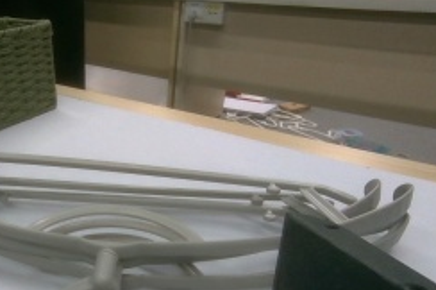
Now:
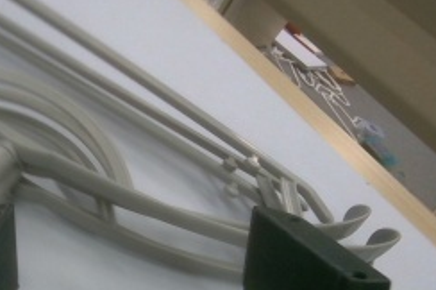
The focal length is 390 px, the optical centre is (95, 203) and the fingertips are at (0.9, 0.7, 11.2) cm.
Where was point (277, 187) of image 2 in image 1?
[303, 199]
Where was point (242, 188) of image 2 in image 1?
[276, 211]
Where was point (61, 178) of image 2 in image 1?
[152, 258]
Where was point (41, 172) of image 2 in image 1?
[136, 261]
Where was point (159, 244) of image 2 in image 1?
[244, 275]
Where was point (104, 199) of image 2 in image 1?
[188, 261]
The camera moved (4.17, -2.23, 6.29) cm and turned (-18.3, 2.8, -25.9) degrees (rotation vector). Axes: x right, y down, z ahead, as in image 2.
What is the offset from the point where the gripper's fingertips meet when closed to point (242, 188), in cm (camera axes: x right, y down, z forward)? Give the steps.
In image 1: (276, 211)
Lens distortion: small
With the camera's turn undone = (276, 211) rotated by (18.3, -2.8, 25.9) degrees = (262, 164)
Disparity in y = 164 - 188 = -24 px
Pixels from centre = 164 - 203 = -39 px
Depth = (focal length * move down - pixels from centre * move ahead) / disparity = (390 * (-2.23) - (-39) * 6.29) / (-24) = (-869.7 - (-245.31)) / (-24) = -624.39 / (-24) = 26.0 cm
Right of the camera = (x - centre x) * depth / focal length = (242 - 95) * 26.0 / 390 = 9.8 cm
Down from the camera = (y - centre y) * depth / focal length = (188 - 203) * 26.0 / 390 = -1.0 cm
Offset = (right, down, depth) - fingertips = (9.8, -1.0, 26.0) - (0.9, 0.7, 11.2) = (8.9, -1.7, 14.8) cm
Between the fingers? no
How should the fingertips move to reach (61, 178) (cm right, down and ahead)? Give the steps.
In image 1: (152, 258)
Lens distortion: small
With the camera's turn undone = (152, 258) rotated by (18.3, -2.8, 25.9) degrees = (131, 152)
Disparity in x = 131 - 61 = 70 px
Pixels from centre = 131 - 95 = 36 px
Depth = (focal length * move right - pixels from centre * move ahead) / disparity = (390 * 4.17 - 36 * 6.29) / 70 = (1626.3 - 226.44) / 70 = 1399.86 / 70 = 20.0 cm
Right of the camera = (x - centre x) * depth / focal length = (61 - 95) * 20.0 / 390 = -1.7 cm
Down from the camera = (y - centre y) * depth / focal length = (178 - 203) * 20.0 / 390 = -1.3 cm
Offset = (right, down, depth) - fingertips = (-1.7, -1.3, 20.0) - (0.9, 0.7, 11.2) = (-2.6, -2.0, 8.8) cm
Between the fingers? no
